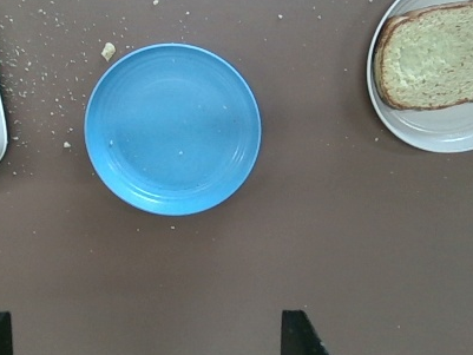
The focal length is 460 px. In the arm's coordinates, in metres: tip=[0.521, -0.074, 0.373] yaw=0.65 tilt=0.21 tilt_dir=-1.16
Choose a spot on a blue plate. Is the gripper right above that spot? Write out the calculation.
Blue plate: pixel (171, 119)
Where the gripper would land: (184, 107)
Error right in the picture: about -0.015 m
Error up in the picture: about -0.015 m
Picture right, in the arm's axes = (cos(yaw), sin(yaw)) = (cos(0.65), sin(0.65)) = (0.796, 0.605)
Picture up, in the arm's axes = (-sin(yaw), cos(yaw)) = (-0.605, 0.796)
Move = error right * picture right + error up * picture up = -0.015 * (0.796, 0.605) + (-0.015) * (-0.605, 0.796) = (-0.003, -0.021) m
Target = tip + move = (0.521, -0.074) + (-0.003, -0.021) = (0.518, -0.095) m
Distance to move = sqrt((-0.003)^2 + (-0.021)^2) = 0.021 m
Lined up (within 0.02 m)? 0.021 >= 0.02, so no
